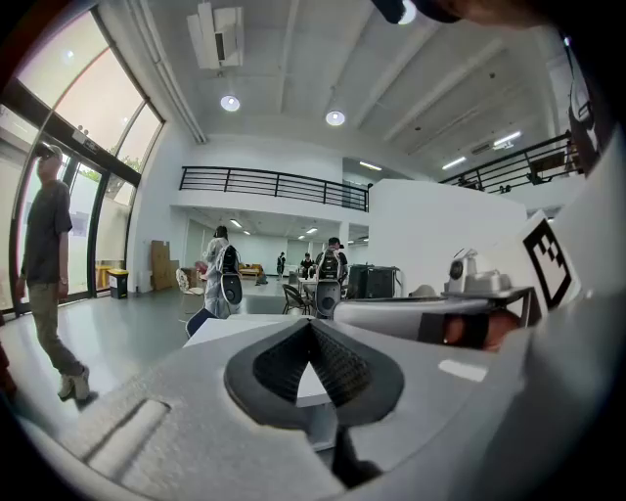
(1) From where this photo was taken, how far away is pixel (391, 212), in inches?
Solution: 151.5 in
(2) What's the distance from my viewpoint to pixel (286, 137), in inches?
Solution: 162.8 in
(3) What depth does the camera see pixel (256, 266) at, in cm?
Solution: 643.9 cm
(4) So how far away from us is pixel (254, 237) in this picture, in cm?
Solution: 644.5 cm
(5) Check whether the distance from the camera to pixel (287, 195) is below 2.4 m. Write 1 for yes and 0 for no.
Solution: 0
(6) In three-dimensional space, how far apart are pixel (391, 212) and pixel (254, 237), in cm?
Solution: 554.5 cm
